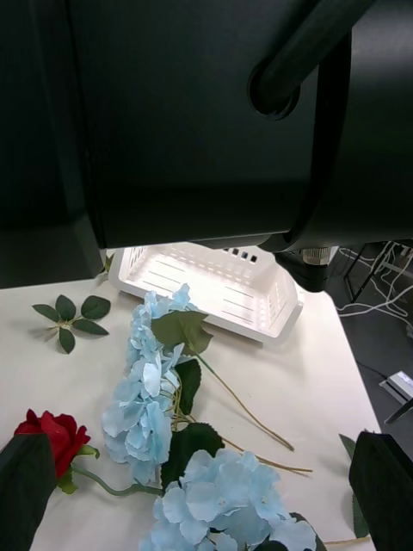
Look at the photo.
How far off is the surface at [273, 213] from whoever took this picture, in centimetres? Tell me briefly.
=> The depth is 7.6 centimetres.
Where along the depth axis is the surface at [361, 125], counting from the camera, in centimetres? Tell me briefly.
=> Approximately 6.6 centimetres.
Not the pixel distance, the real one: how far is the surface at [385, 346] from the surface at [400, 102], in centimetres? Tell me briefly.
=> That's roughly 278.4 centimetres.
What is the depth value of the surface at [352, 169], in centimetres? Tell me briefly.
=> Roughly 7.0 centimetres.
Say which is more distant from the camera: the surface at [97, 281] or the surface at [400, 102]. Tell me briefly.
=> I think the surface at [97, 281].
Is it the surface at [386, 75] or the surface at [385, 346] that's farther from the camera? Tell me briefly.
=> The surface at [385, 346] is further away.
